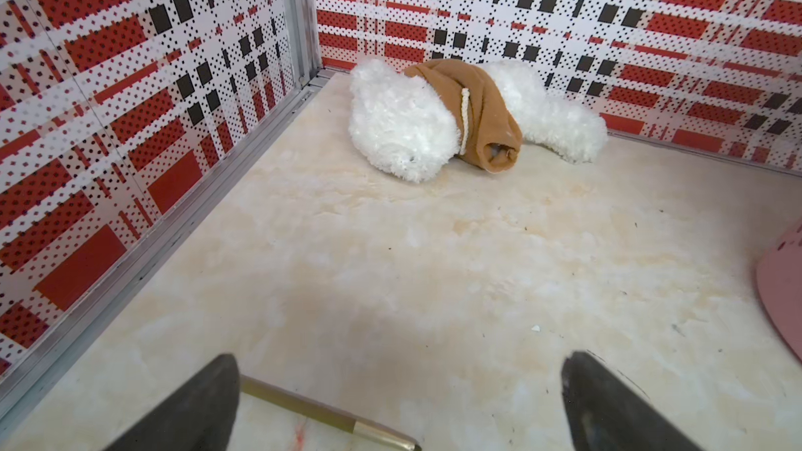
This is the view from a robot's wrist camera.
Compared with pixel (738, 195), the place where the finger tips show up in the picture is lower.
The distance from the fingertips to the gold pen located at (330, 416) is 6.5 in.
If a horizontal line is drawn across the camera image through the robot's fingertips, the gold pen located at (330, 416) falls below it.
